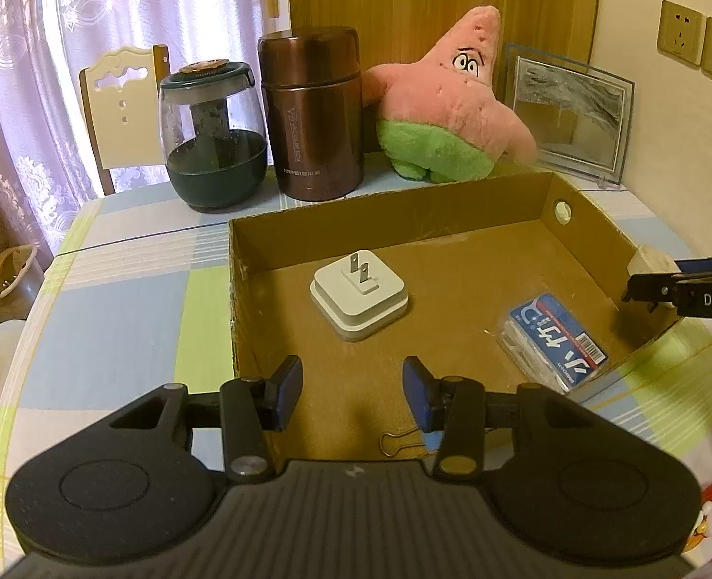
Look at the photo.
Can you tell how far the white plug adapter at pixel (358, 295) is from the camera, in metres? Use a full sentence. The white plug adapter at pixel (358, 295) appears at a camera distance of 0.262 metres.
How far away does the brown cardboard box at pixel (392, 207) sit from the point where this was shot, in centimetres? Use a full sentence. The brown cardboard box at pixel (392, 207) appears at a camera distance of 31.0 centimetres.
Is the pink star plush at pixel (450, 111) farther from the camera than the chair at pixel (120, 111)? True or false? false
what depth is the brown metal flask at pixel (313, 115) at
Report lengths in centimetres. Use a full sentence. The depth of the brown metal flask at pixel (313, 115) is 33.7 centimetres.
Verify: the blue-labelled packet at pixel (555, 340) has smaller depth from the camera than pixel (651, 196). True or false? true
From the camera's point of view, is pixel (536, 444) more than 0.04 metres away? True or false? true
